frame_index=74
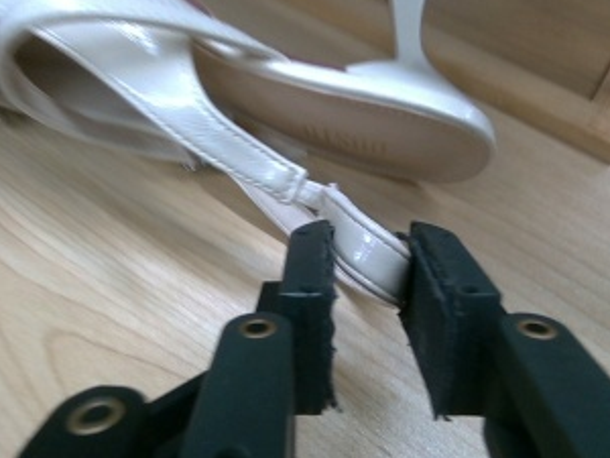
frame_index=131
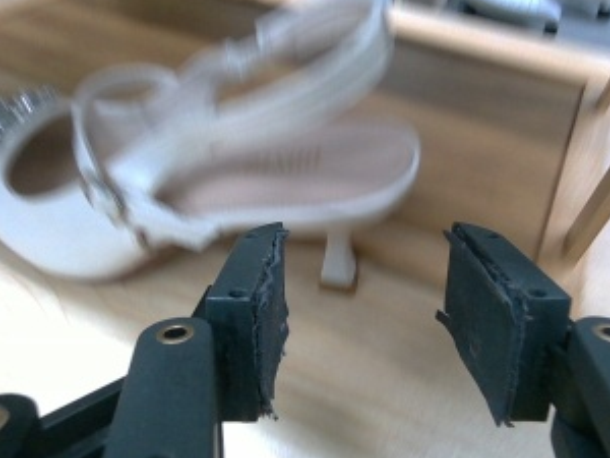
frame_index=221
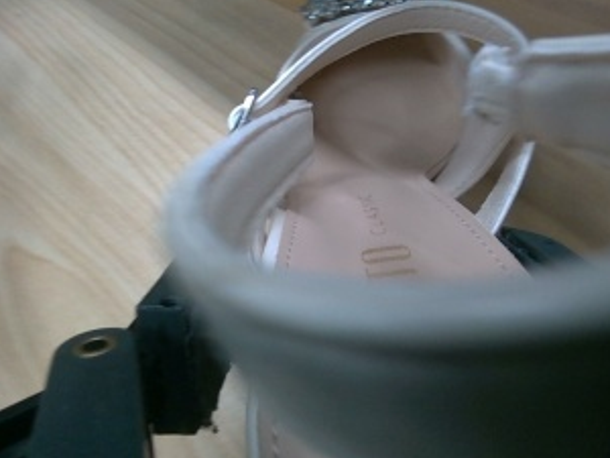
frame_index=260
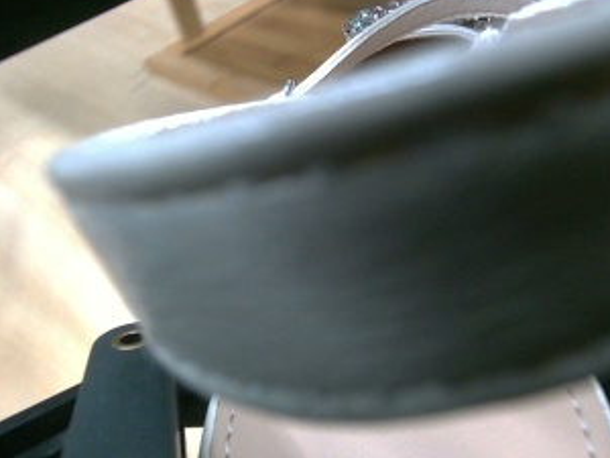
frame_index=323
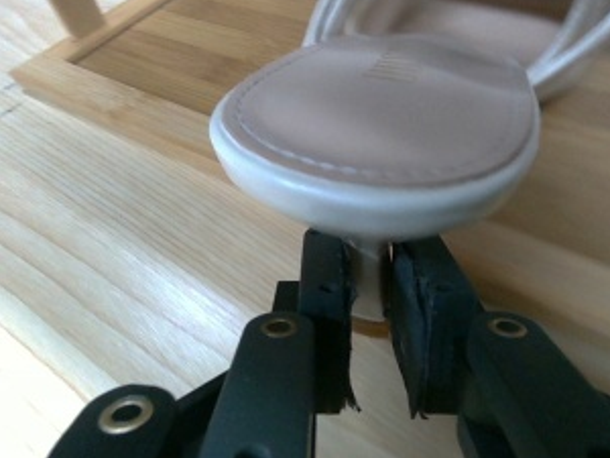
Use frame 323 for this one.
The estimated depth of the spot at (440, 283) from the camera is 7.4 cm.
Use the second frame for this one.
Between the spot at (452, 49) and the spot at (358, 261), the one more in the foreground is the spot at (358, 261).
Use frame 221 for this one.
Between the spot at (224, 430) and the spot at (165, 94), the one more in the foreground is the spot at (224, 430).
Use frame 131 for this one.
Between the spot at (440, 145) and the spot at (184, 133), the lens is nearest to the spot at (184, 133).
